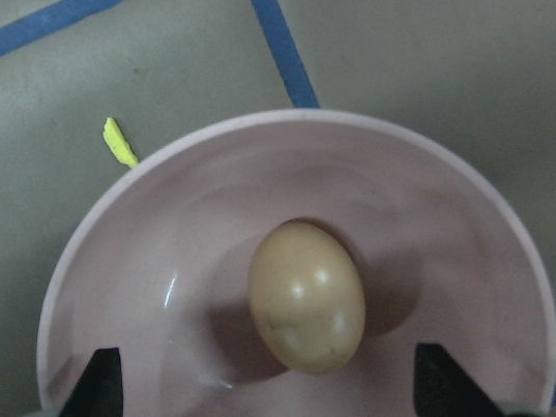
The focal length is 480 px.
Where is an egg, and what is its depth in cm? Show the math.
Location: (305, 299)
Edges: (282, 225), (330, 370)
Apparent size = sqrt((330 - 282)^2 + (370 - 225)^2) = 153 px
Actual size: about 5.6 cm
Distance from the camera = focal length * actual size / apparent size = 480 * 5.6 / 153 = 17.6 cm
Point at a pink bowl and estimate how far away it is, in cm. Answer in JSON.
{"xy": [147, 283], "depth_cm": 19.0}
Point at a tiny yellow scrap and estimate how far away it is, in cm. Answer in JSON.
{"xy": [113, 136], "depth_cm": 19.5}
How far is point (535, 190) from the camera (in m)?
0.200
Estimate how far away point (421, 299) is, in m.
0.182
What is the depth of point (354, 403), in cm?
19.0
